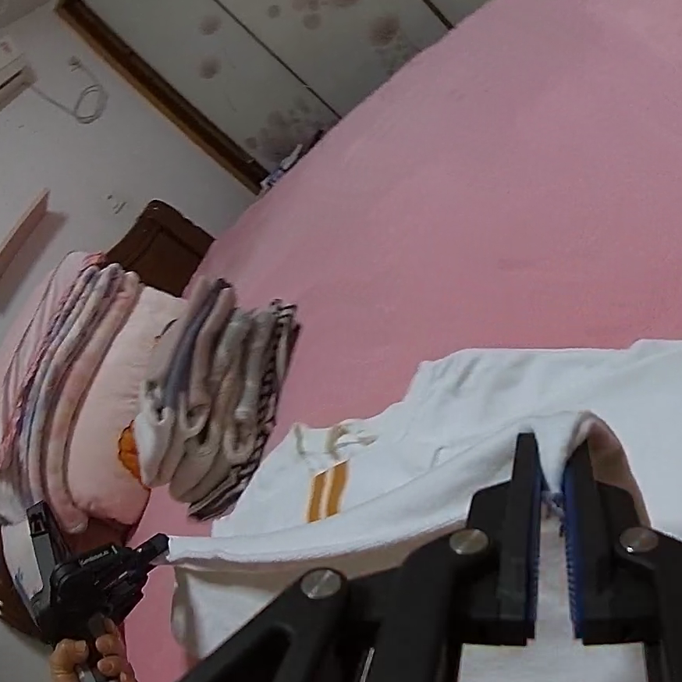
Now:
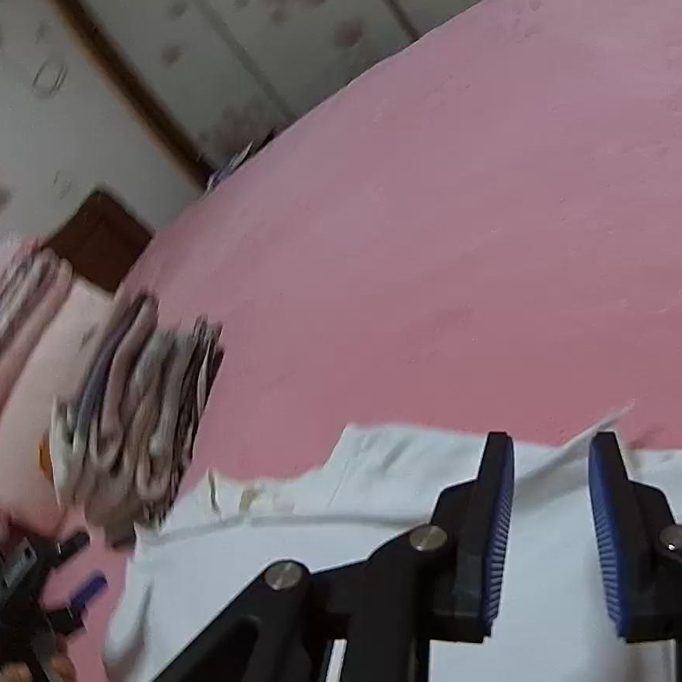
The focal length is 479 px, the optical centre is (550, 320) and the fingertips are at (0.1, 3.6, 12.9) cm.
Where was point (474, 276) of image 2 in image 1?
[527, 227]
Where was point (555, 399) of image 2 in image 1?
[599, 312]
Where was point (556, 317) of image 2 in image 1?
[598, 250]
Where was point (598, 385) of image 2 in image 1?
[633, 297]
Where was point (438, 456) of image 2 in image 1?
[502, 369]
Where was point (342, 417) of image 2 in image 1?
[418, 353]
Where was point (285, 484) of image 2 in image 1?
[369, 419]
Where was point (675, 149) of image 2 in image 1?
out of view
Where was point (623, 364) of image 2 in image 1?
[653, 279]
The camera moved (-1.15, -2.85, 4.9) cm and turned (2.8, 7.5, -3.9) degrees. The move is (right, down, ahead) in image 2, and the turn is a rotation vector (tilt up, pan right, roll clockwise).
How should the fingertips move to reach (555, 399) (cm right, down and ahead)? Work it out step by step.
In image 1: (599, 312)
Lens distortion: small
Without the rotation = (599, 312) rotated by (-2.8, -7.5, 3.9) degrees = (536, 337)
Shift in y = 337 - 399 = -62 px
Pixels from centre = 337 - 320 = 17 px
Depth = (focal length * move down - pixels from centre * move ahead) / shift = (479 * (-2.85) - 17 * 4.9) / (-62) = (-1365.15 - 83.3) / (-62) = -1448.45 / (-62) = 23.4 cm
Right of the camera = (x - centre x) * depth / focal length = (555 - 550) * 23.4 / 479 = 0.2 cm
Down from the camera = (y - centre y) * depth / focal length = (399 - 320) * 23.4 / 479 = 3.9 cm
From the fingertips = (right, down, depth) - fingertips = (0.2, 3.9, 23.4) - (0.1, 3.6, 12.9) = (0.1, 0.3, 10.5) cm
Between the fingers? no
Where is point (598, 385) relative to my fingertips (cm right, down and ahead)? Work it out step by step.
In image 1: (633, 297)
Lens distortion: small
Without the rotation = (633, 297) rotated by (-2.8, -7.5, 3.9) degrees = (570, 324)
Shift in y = 324 - 385 = -61 px
Pixels from centre = 324 - 320 = 4 px
Depth = (focal length * move down - pixels from centre * move ahead) / shift = (479 * (-2.85) - 4 * 4.9) / (-61) = (-1365.15 - 19.6) / (-61) = -1384.75 / (-61) = 22.7 cm
Right of the camera = (x - centre x) * depth / focal length = (598 - 550) * 22.7 / 479 = 2.3 cm
Down from the camera = (y - centre y) * depth / focal length = (385 - 320) * 22.7 / 479 = 3.1 cm
From the fingertips = (right, down, depth) - fingertips = (2.3, 3.1, 22.7) - (0.1, 3.6, 12.9) = (2.2, -0.5, 9.8) cm
Between the fingers? no
